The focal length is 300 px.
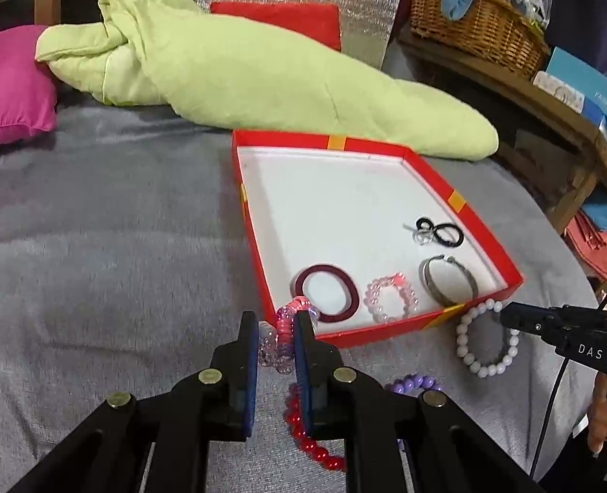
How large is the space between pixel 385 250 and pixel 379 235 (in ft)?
0.068

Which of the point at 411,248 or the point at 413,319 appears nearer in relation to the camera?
the point at 413,319

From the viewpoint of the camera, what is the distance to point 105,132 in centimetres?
35.4

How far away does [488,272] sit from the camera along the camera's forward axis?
0.284 m

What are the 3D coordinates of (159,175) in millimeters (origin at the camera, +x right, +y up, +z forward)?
(-158, 79, 294)

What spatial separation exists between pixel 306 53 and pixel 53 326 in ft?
1.467

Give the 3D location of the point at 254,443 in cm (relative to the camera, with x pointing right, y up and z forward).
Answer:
(-2.5, -11.2, 13.9)

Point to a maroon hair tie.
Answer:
[327,294]

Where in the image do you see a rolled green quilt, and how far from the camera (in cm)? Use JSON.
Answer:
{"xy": [272, 87], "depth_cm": 36.3}

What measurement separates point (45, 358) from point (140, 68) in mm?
359

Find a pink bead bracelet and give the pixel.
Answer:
(392, 299)

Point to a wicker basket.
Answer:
(474, 25)

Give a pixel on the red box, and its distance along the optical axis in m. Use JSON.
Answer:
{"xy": [329, 140], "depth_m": 0.373}

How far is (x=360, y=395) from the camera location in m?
0.073

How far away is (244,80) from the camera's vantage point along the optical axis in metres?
0.345

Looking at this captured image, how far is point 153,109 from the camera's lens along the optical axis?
1.206 ft

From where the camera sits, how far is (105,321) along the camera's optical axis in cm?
16.5

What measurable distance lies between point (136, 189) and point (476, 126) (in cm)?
60.8

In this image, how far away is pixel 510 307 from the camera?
20.2 cm

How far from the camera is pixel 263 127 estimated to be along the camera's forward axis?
15.69 inches

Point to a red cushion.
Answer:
(281, 22)

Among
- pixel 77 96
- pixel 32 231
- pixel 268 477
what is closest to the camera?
pixel 268 477

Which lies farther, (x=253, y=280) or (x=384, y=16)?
(x=384, y=16)
